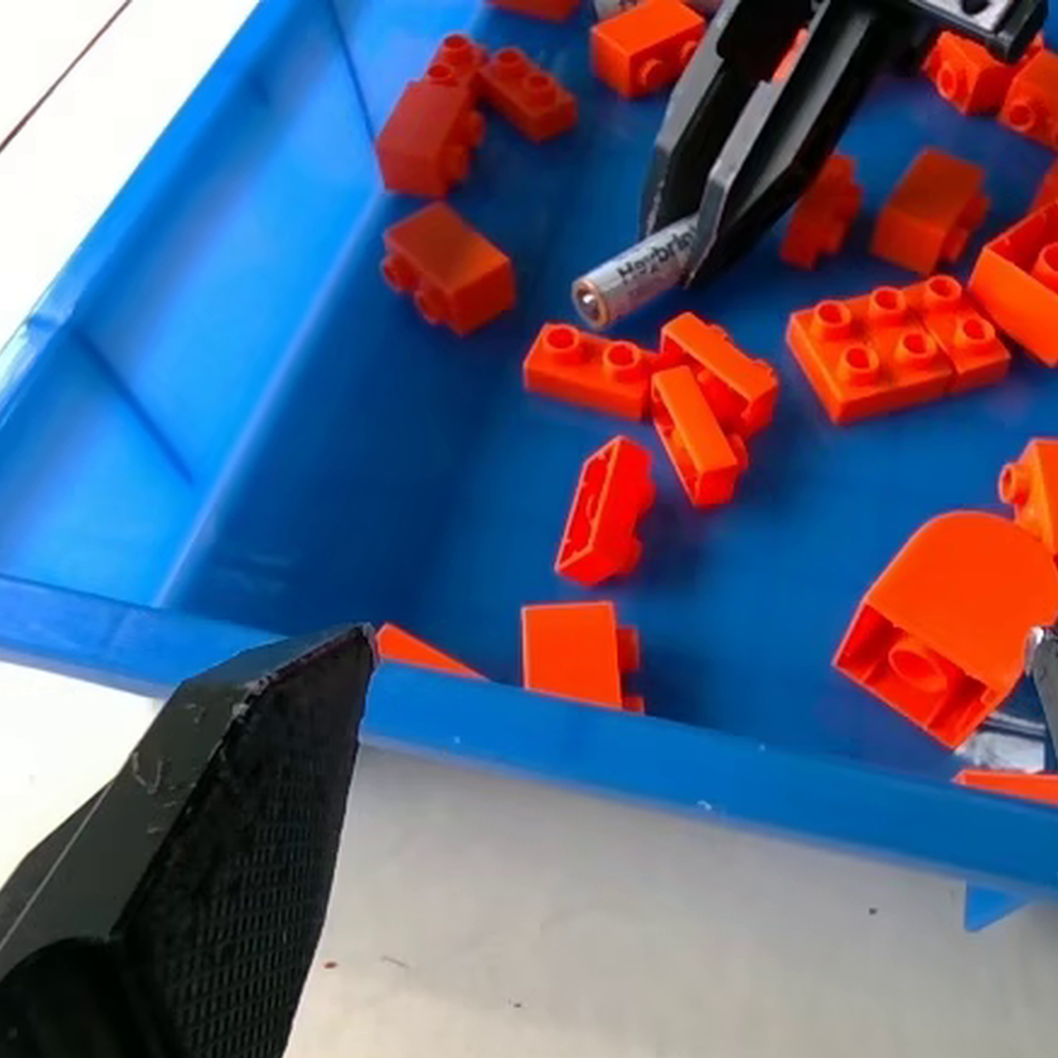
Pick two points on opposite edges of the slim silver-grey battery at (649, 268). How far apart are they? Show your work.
Physical span ≈ 3.3 cm
Opposite edges: (580, 311), (694, 242)
Span in the image = √((694 − 580)² + (311 − 242)²) = 133 px
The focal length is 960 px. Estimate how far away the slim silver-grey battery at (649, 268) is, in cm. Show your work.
Distance = focal length × physical span / span in the image = 960 × 3.3 / 133 = 23.8 cm
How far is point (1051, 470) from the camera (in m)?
0.199
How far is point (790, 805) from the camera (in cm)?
13.0
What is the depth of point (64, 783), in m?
0.188
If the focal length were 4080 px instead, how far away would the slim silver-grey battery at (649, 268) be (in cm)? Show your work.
Distance = focal length × physical span / span in the image = 4080 × 3.3 / 133 = 101.2 cm
